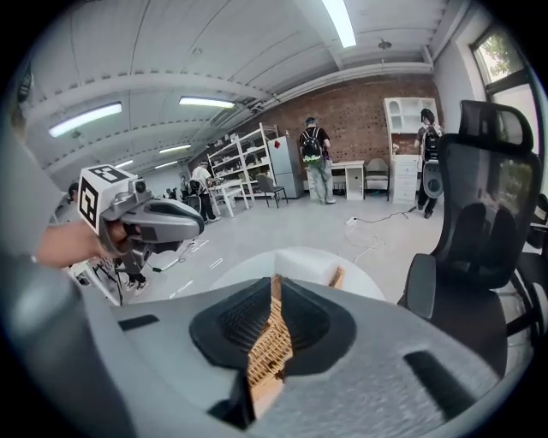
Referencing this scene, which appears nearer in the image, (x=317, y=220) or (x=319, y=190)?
(x=317, y=220)

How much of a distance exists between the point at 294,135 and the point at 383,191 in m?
2.635

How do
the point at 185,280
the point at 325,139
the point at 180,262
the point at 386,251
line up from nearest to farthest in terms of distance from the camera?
the point at 386,251 < the point at 185,280 < the point at 180,262 < the point at 325,139

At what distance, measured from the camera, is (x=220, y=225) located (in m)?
2.835

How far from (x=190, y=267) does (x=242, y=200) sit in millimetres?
3176

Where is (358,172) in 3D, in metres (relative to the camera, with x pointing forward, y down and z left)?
(2.528, -0.947, -1.873)

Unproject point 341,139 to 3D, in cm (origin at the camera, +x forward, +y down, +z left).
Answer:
(255.6, -173.3, -153.8)

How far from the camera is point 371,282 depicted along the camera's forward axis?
0.267 m

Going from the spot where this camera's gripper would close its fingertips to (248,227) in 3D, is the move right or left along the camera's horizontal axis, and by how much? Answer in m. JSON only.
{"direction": "left", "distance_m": 0.487}

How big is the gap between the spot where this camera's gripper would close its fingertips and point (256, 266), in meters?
0.373

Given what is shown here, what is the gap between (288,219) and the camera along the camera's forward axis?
2.364 m

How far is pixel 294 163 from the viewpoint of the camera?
316.9 cm

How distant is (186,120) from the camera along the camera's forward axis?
2.967 m

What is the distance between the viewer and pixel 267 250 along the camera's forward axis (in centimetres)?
165.9

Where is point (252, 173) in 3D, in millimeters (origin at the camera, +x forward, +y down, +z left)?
(4134, -1372, 750)

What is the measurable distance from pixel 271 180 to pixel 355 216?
1777mm

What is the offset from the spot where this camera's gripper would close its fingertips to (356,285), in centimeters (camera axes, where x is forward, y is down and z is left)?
(16.9, 13.0, -21.8)

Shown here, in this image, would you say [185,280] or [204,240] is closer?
[185,280]

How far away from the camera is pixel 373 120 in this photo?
1.948m

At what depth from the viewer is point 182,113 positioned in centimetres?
252.6

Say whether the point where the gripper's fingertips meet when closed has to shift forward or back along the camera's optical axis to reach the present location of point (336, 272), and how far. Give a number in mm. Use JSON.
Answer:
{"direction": "forward", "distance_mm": 137}

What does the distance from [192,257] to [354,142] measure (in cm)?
393.5

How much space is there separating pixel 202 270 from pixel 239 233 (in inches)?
35.87

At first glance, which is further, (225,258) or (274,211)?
(274,211)

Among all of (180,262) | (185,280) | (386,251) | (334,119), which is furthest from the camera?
(334,119)

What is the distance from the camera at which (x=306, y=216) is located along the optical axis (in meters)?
2.283

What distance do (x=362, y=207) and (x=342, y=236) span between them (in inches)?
40.20
